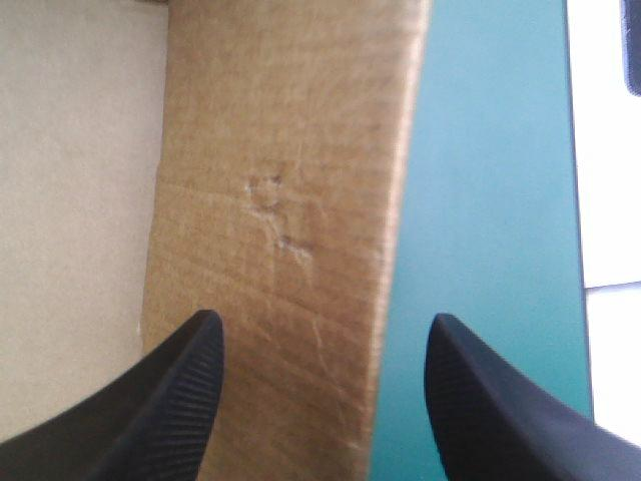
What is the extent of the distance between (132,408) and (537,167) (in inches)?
7.16

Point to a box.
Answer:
[280, 151]

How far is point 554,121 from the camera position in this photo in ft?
0.67

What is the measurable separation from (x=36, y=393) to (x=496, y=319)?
7.46 inches

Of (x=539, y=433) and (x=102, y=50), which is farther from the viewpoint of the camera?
(x=102, y=50)

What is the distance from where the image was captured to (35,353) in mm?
200

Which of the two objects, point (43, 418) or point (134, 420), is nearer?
point (134, 420)

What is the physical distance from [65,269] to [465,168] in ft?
0.54

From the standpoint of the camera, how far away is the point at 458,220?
0.671 ft

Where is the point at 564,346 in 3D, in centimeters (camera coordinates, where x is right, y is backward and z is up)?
(10.3, -21.0, -5.4)

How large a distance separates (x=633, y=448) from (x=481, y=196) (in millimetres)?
143

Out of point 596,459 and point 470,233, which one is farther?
point 470,233

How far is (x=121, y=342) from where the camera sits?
0.20m

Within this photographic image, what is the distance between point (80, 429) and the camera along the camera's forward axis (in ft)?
0.23

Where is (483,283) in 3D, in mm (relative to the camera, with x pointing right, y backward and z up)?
(68, -206, -27)

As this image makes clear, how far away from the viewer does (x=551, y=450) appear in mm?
68

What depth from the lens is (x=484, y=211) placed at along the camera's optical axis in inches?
8.07

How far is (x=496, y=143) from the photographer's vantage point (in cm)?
20.4
